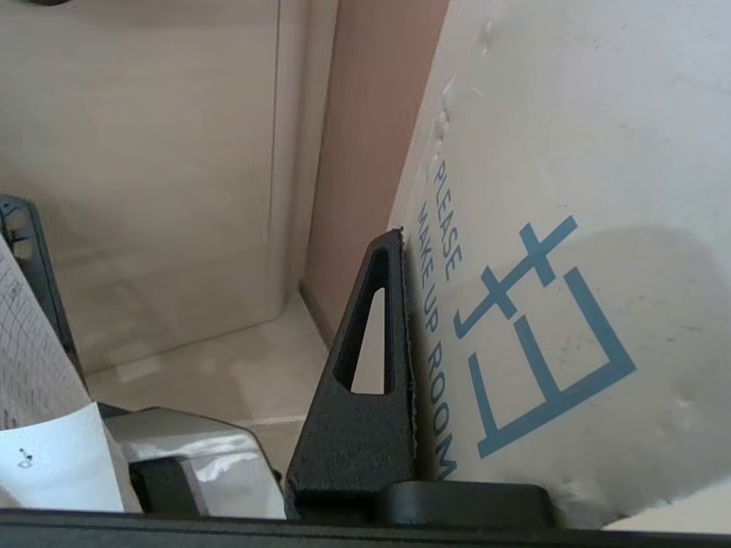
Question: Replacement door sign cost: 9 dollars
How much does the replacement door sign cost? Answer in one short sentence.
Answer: The replacement door sign costs 9 dollars.

Question: Compare the depth of the spot at pixel column 92, row 121 and the spot at pixel column 314, row 244. Which is farther?
Answer: spot at pixel column 314, row 244

Question: So how far away from us is the point @ column 111, row 152 in this picture, in inches?
Answer: 27.4

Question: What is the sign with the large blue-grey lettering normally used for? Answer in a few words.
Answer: Asking for a room to be cleaned

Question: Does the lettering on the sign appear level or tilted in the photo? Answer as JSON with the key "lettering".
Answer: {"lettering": "tilted"}

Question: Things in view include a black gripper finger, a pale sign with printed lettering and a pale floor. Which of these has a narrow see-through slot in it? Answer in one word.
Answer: Finger

